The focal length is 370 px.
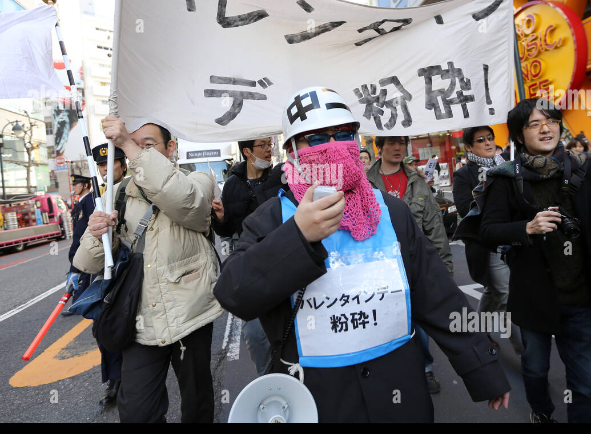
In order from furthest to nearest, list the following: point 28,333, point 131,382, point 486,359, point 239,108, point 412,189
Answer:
point 28,333 > point 412,189 > point 239,108 > point 131,382 > point 486,359

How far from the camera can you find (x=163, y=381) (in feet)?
7.23

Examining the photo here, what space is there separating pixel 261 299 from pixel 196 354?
1253 millimetres

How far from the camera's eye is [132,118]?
6.87 feet

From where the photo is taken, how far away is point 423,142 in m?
25.8

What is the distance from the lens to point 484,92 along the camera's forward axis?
9.54 ft

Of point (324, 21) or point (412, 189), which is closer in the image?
point (324, 21)

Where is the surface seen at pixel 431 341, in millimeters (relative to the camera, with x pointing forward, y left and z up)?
(4078, -1492, -1364)

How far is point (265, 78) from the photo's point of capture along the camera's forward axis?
104 inches

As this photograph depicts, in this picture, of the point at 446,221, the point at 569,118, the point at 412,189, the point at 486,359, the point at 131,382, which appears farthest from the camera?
the point at 569,118

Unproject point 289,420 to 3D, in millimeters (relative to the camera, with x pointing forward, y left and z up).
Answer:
(1253, 18, -666)

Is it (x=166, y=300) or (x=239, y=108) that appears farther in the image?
(x=239, y=108)

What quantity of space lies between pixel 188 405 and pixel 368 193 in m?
1.69

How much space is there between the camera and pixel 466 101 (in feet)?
9.56

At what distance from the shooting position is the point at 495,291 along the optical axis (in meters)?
3.41

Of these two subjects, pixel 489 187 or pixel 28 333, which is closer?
pixel 489 187

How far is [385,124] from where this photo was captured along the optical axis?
115 inches

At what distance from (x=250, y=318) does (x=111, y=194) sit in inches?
47.7

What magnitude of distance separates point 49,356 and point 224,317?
6.83ft

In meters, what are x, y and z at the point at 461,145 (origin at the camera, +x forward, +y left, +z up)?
(21.50, -9.82, 4.24)

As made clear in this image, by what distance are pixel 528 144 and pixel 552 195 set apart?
0.35 m

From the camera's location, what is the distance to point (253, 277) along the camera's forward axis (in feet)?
4.09

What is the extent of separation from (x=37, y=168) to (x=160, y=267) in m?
37.3
